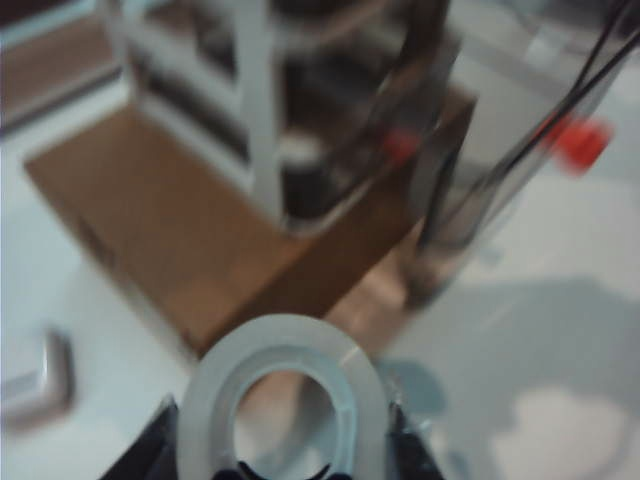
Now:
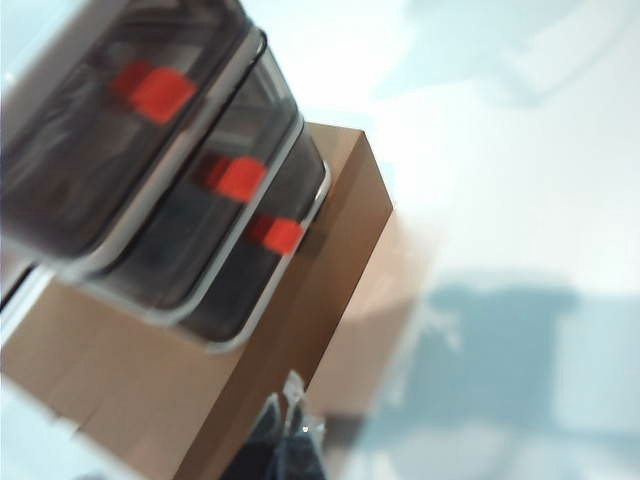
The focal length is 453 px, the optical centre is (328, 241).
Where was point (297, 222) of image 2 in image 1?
[405, 144]
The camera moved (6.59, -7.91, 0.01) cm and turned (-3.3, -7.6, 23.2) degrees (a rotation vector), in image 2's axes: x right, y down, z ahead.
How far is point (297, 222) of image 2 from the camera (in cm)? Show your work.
In image 1: (405, 144)
Lens distortion: small
Without the rotation = (405, 144) rotated by (3.3, 7.6, -23.2) degrees = (416, 78)
Disparity in y = 78 - 222 = -144 px
Pixels from centre = 78 - 241 = -163 px
Depth = (focal length · move down - pixels from centre · move ahead) / disparity = (453 · (-7.91) - (-163) · 0.01) / (-144) = (-3583.23 - (-1.63)) / (-144) = -3581.6 / (-144) = 24.9 cm
